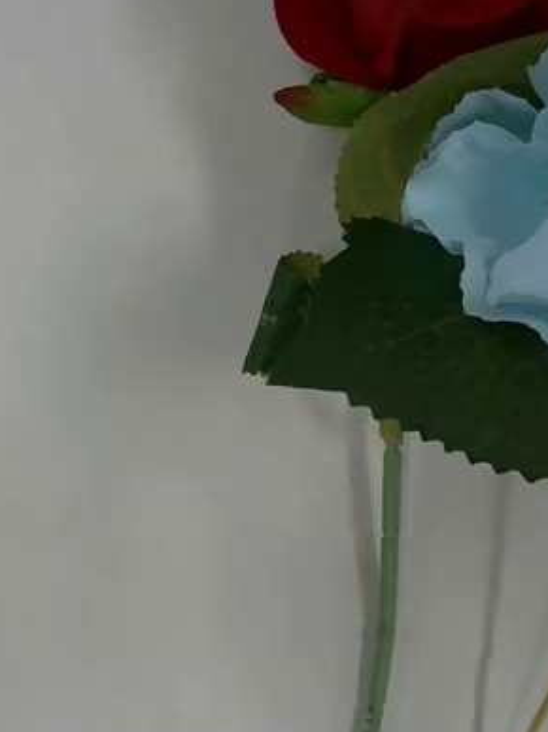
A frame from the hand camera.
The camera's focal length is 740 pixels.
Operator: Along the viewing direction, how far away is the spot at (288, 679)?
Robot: 9.2 inches.
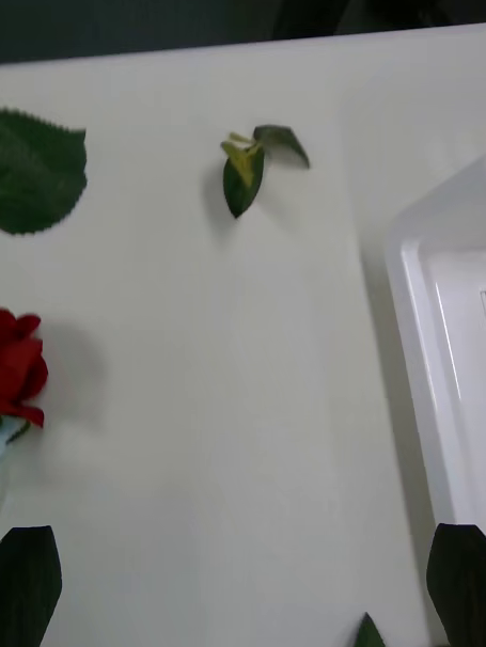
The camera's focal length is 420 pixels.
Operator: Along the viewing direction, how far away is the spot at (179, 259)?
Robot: 12.5 inches.
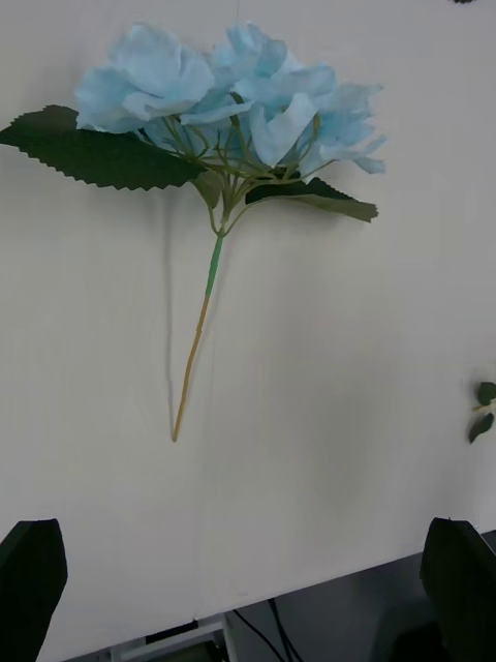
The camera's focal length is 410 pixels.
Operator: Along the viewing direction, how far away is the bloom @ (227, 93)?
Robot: 7.0 inches.
